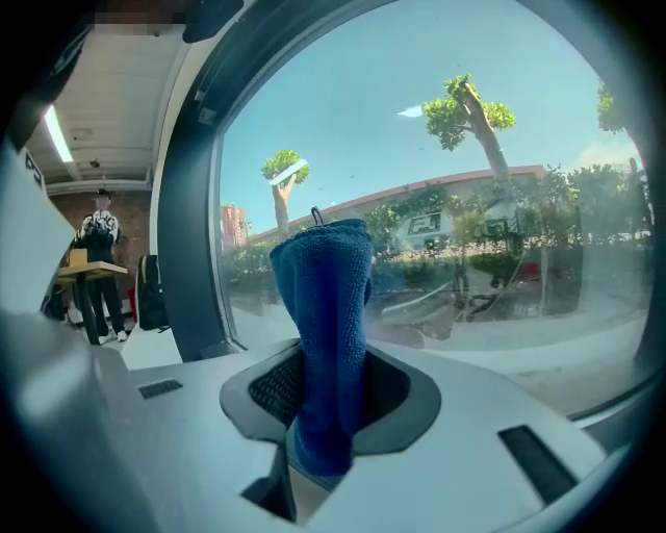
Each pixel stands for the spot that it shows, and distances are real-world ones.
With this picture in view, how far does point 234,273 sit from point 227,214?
13.6cm

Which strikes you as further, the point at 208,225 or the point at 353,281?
the point at 208,225

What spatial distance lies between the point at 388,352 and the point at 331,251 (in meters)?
0.061

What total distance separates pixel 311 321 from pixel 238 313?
34.1 cm

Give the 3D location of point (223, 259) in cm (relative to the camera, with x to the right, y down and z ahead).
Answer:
(-26.3, -0.8, 33.1)

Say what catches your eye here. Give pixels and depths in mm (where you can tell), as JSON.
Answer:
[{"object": "glass", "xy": [469, 176]}, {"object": "blue cloth", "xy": [325, 343], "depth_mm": 78}, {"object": "person", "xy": [109, 294]}]

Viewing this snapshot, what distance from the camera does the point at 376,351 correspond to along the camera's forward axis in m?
0.073

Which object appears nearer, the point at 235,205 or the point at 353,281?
the point at 353,281

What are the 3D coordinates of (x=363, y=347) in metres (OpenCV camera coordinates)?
(0.016, 0.044, 0.075)

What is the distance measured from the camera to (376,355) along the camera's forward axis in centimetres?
7.0

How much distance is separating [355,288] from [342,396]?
2.58 inches

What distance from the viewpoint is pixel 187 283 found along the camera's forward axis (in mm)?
273

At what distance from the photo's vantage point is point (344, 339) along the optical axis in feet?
0.244

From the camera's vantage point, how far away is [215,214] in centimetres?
32.3

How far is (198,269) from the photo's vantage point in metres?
0.294

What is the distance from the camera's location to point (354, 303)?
0.252ft

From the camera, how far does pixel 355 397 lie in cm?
7.5
